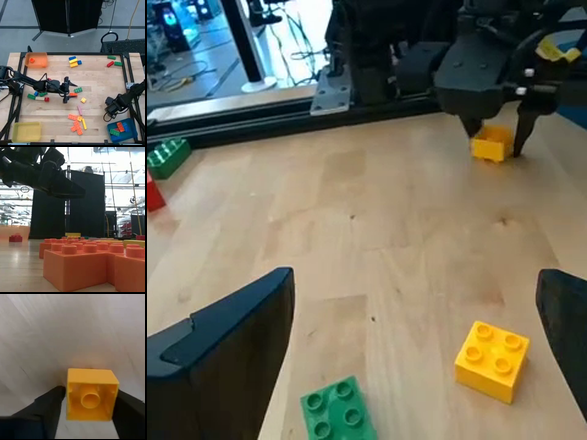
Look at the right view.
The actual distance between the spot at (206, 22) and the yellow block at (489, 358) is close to 563.9 cm.
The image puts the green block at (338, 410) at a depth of 20.3 cm.
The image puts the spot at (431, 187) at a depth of 37.4 cm.
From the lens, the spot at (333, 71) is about 59.0 cm away.
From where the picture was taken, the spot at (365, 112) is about 50.0 cm away.
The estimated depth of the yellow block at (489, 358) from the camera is 21.0 cm.
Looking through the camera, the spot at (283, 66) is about 344.4 cm away.
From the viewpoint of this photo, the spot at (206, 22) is 486.0 cm away.
